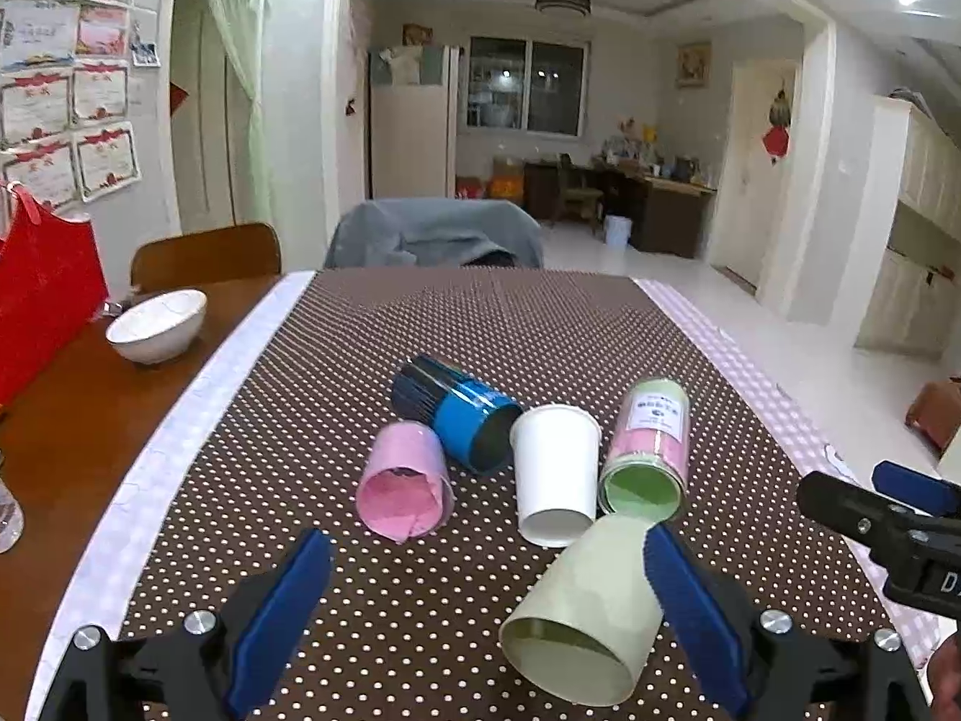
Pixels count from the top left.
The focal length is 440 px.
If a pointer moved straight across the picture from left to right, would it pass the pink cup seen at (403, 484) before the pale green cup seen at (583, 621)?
yes
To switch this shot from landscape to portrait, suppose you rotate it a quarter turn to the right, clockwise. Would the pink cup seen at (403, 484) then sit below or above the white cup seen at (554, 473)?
above
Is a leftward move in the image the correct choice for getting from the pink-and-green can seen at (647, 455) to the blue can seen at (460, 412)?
yes
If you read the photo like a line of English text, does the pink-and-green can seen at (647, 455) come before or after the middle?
after
